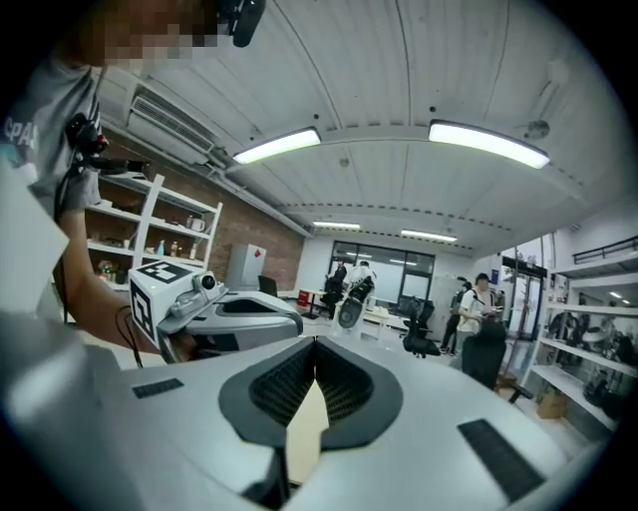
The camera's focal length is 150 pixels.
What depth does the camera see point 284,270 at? Point 284,270 sits about 5.075 m away.
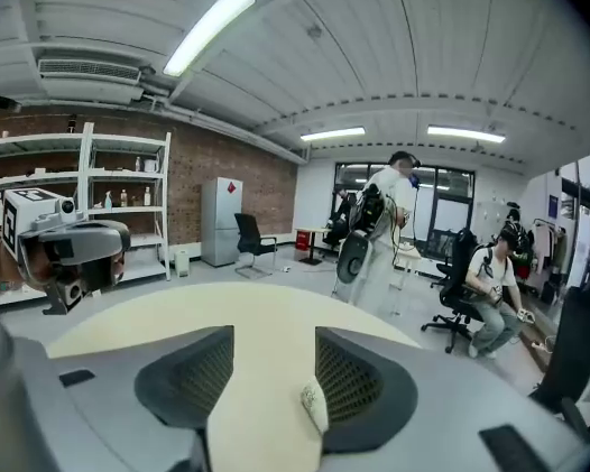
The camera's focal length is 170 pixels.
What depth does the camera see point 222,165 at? Point 222,165 sits about 3.057 m away.
